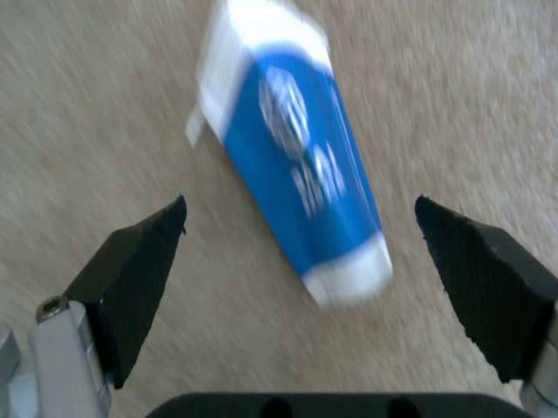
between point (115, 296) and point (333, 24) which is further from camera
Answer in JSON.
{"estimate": "point (333, 24)"}

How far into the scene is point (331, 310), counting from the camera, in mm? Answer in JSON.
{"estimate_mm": 219}

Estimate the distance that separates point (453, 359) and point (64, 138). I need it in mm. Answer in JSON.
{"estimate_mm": 333}

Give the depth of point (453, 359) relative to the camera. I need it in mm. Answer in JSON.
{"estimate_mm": 222}

